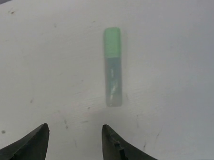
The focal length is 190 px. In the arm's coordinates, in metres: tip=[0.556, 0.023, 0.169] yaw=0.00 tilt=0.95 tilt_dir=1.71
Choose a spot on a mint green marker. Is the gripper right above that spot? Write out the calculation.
Mint green marker: at (113, 79)
Spot straight below the gripper: (95, 123)
Offset right in the picture ≈ 0.027 m
Offset up in the picture ≈ 0.066 m
Picture right, in the arm's axes = (cos(yaw), sin(yaw)) = (cos(0.00), sin(0.00)) = (1.000, 0.000)
Picture up, in the arm's axes = (-sin(yaw), cos(yaw)) = (0.000, 1.000)
Move = offset right · picture right + offset up · picture up = 0.027 · (1.000, 0.000) + 0.066 · (0.000, 1.000) = (0.027, 0.066) m
Target = tip + move = (0.556, 0.023) + (0.027, 0.066) = (0.583, 0.089) m
Distance to move = √(0.027² + 0.066²) = 0.071 m
Lined up (within 0.02 m)? 0.071 ≥ 0.02, so no
